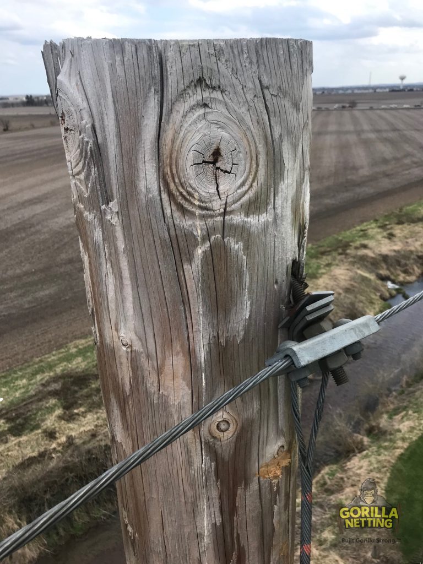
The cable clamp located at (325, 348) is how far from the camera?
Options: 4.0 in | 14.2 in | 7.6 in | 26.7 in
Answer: 26.7 in
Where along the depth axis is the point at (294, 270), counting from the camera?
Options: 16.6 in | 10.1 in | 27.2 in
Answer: 27.2 in
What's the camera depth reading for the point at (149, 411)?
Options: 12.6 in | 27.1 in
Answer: 27.1 in
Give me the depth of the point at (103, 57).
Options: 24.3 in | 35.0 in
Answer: 24.3 in
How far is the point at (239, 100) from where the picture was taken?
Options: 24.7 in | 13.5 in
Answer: 24.7 in
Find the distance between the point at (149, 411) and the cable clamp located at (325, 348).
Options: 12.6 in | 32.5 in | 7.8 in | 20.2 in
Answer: 7.8 in
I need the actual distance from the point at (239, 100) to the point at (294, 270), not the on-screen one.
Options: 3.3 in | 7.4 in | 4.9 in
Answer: 7.4 in
